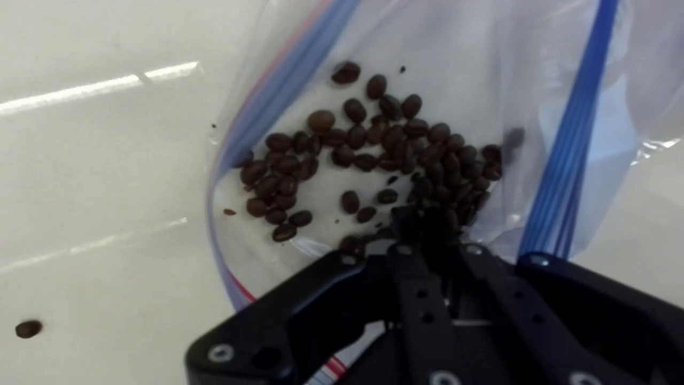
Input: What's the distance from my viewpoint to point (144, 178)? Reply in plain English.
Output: It's roughly 0.15 m from the lens.
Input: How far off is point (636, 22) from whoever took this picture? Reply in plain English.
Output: 0.17 m from the camera.
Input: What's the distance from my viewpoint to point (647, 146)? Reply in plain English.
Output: The camera is 0.20 m from point (647, 146).
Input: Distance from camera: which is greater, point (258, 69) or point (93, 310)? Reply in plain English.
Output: The farther one is point (93, 310).
